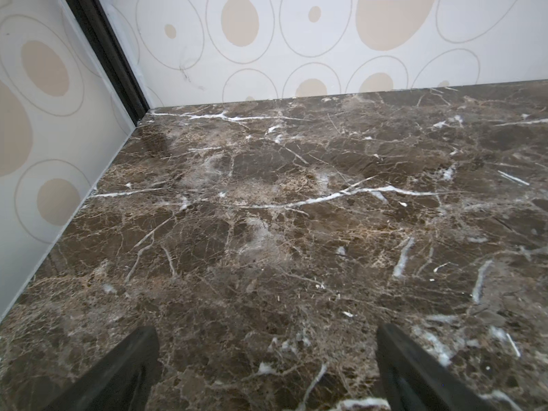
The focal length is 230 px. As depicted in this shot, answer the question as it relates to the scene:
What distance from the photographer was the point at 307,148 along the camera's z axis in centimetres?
29.9

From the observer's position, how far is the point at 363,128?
316 mm

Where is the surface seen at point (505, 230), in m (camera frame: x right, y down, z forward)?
(0.201, 0.020, 0.209)

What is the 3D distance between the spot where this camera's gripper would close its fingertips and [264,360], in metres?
0.082

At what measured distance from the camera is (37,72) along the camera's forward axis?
0.272 meters

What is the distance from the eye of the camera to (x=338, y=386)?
14.9 cm

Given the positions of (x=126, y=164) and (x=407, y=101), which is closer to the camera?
(x=126, y=164)

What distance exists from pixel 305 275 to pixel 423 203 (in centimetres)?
13.8

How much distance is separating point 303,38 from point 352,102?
0.124m

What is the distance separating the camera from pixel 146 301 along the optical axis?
0.624ft

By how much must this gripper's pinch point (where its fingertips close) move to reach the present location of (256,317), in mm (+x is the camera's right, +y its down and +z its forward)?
(-10, 30, 82)

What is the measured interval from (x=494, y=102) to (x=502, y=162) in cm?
12.7

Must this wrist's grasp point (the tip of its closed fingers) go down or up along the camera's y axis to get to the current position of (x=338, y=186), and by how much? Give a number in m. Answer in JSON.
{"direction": "up", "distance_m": 0.069}

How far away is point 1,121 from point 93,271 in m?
0.189

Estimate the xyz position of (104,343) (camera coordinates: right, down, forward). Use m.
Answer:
(-0.130, 0.099, 0.172)

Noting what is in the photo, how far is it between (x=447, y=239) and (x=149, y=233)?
0.920ft

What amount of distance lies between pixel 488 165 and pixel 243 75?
1.187ft

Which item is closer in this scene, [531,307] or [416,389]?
[416,389]

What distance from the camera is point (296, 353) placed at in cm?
16.1

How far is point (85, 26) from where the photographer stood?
324 millimetres

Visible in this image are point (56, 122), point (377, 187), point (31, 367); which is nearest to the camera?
point (31, 367)

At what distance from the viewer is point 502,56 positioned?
0.377 m

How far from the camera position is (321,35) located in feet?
1.192

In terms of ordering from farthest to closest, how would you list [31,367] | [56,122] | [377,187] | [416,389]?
[56,122] > [377,187] > [31,367] > [416,389]

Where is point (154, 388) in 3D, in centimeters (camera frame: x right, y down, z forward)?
(-8.1, 11.6, 15.3)

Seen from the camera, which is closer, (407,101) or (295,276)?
(295,276)

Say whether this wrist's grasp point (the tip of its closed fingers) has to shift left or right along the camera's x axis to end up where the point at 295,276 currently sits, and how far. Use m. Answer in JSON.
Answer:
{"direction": "right", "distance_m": 0.021}
